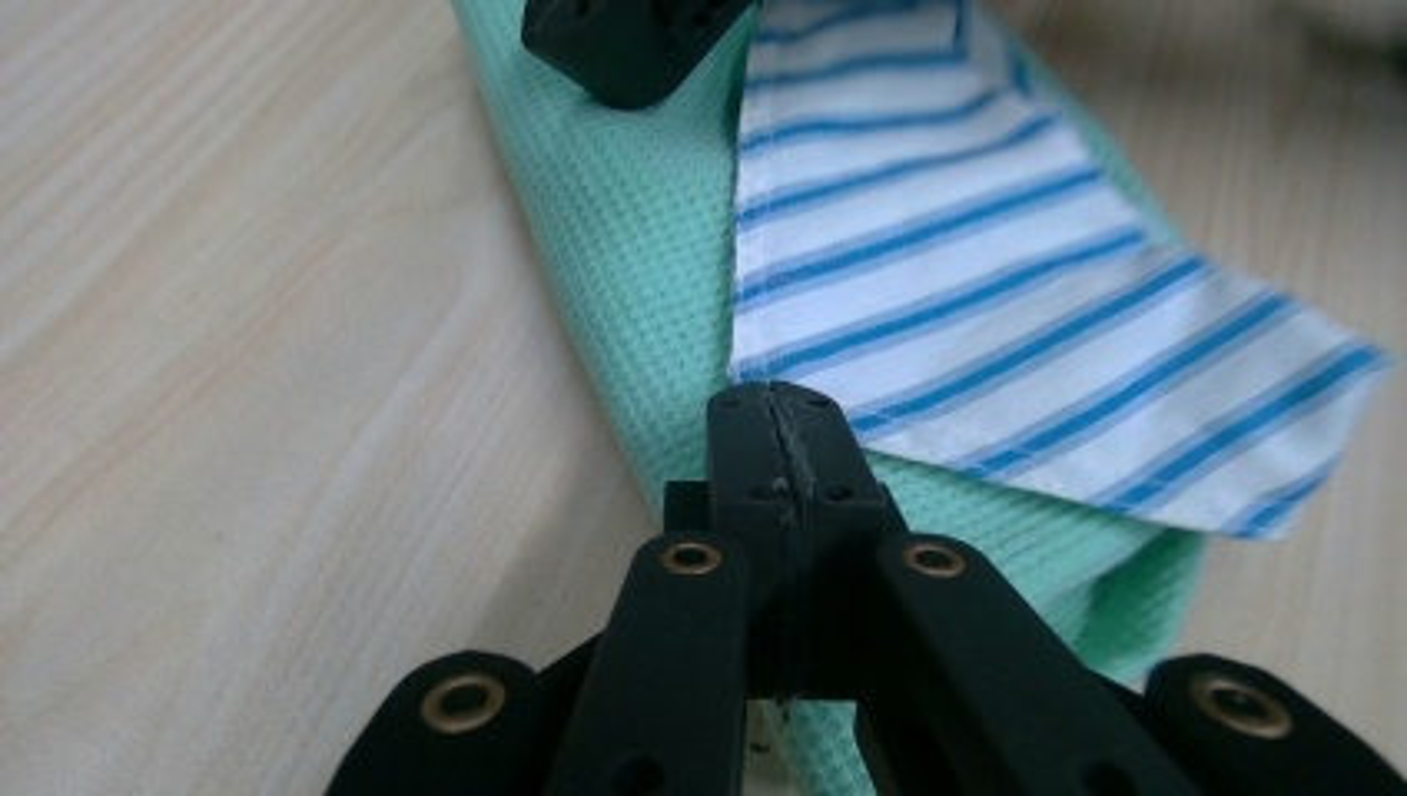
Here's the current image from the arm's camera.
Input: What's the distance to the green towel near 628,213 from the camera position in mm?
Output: 131 millimeters.
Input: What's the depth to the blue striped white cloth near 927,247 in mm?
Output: 148 millimeters.
